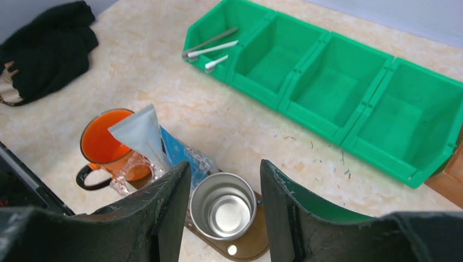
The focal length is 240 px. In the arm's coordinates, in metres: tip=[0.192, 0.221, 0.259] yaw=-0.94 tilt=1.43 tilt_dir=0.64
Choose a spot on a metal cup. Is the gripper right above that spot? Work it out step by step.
Metal cup: at (222, 202)
Going straight down, the gripper lands at: (239, 225)
Error right in the picture ≈ -0.022 m
Error up in the picture ≈ 0.029 m
Picture right, in the arm's axes = (cos(yaw), sin(yaw)) = (cos(-0.94), sin(-0.94)) = (0.590, -0.808)
Picture up, in the arm's axes = (-sin(yaw), cos(yaw)) = (0.808, 0.590)
Move = error right × picture right + error up × picture up = -0.022 × (0.590, -0.808) + 0.029 × (0.808, 0.590) = (0.010, 0.035) m
Goal = tip + move = (0.192, 0.221) + (0.010, 0.035) = (0.202, 0.256) m
Distance to move = √(0.010² + 0.035²) = 0.036 m
Lined up (within 0.02 m)? 0.036 ≥ 0.02, so no
